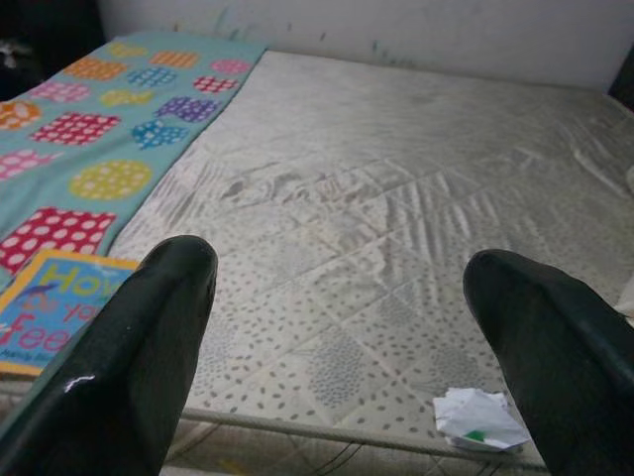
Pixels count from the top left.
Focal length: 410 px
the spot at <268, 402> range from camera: 450 mm.
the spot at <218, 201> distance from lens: 737 mm.
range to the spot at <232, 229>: 680 mm.
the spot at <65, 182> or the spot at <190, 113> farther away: The spot at <190, 113>.
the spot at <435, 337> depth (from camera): 539 mm.
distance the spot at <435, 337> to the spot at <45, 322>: 496 mm.
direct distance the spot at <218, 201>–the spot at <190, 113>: 385 mm.
